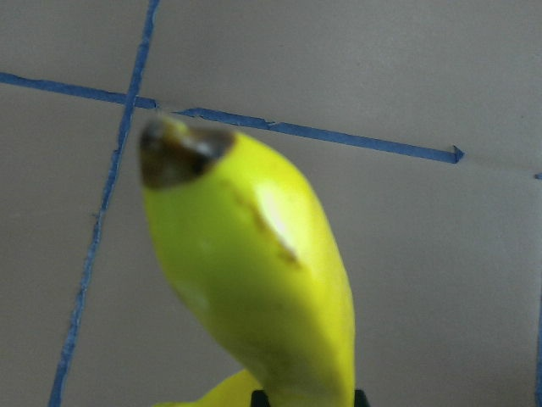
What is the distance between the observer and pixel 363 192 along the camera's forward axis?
0.351 meters

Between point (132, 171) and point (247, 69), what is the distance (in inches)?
5.57

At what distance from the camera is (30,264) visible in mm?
335

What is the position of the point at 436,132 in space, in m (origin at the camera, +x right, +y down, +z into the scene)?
(0.152, -0.064, 0.362)

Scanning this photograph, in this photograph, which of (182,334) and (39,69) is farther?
(39,69)

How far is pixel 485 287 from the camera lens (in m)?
0.341

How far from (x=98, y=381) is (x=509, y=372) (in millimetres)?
343

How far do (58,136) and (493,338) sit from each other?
42.0 cm

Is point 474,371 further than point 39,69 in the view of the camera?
No

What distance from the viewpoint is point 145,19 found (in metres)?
0.373

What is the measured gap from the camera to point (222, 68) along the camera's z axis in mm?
367

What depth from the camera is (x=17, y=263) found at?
0.334 m

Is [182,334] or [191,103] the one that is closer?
[182,334]

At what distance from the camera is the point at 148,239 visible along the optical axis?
341mm

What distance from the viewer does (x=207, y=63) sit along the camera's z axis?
36.7 centimetres

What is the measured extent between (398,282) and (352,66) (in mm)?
203

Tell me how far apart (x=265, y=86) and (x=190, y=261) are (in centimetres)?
27.7

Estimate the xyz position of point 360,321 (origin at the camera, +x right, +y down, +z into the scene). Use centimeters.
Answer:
(7.5, 10.2, 33.4)

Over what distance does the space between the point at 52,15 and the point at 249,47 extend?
0.190 metres

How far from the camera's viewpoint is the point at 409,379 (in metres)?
0.327

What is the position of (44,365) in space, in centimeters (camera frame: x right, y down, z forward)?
(-18.8, 13.5, 32.2)
